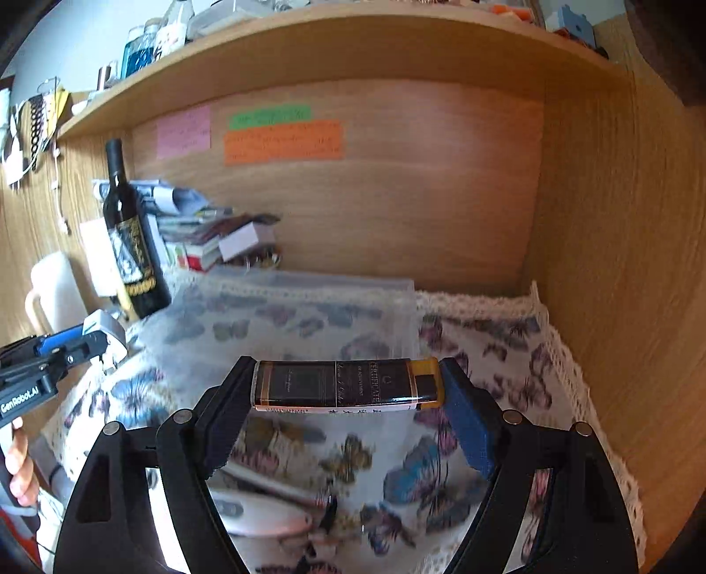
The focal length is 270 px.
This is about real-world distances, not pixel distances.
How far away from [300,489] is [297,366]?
136 millimetres

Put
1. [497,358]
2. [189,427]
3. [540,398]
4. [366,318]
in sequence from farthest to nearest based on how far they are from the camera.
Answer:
[366,318] > [497,358] > [540,398] > [189,427]

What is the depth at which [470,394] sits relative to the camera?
0.082m

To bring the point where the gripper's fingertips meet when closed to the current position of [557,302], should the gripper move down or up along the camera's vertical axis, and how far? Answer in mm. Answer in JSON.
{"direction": "up", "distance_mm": 24}

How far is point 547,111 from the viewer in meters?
0.254

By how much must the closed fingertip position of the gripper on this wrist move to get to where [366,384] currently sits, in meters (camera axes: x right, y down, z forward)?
(0.006, -0.001, -0.029)

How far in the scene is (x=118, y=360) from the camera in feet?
0.839

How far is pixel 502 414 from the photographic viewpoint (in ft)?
0.227

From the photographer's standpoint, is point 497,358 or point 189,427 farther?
point 497,358

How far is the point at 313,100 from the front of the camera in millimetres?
333

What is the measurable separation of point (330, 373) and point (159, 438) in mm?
68

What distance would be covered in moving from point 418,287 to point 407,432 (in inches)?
11.25

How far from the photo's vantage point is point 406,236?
42.0 centimetres

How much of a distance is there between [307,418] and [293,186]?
34.3 cm

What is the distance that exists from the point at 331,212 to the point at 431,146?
188mm

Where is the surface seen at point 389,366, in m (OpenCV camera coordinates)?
(0.017, 0.030, 0.106)

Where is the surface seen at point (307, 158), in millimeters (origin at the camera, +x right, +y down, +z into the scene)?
(-61, -208, 385)

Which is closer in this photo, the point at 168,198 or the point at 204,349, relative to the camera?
the point at 204,349

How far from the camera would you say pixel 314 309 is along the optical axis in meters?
0.379

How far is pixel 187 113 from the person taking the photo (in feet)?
1.165

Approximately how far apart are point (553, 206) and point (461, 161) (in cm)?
15.1

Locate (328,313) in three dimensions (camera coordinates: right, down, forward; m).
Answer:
(-0.026, 0.028, 0.373)

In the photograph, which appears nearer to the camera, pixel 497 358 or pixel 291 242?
pixel 497 358

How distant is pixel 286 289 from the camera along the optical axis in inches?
15.69

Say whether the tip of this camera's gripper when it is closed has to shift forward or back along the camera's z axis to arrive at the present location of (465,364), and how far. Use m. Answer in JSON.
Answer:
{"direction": "forward", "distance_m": 0.153}

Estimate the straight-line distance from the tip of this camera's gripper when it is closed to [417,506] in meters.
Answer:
0.136

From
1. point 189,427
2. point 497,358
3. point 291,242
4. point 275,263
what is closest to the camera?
point 189,427
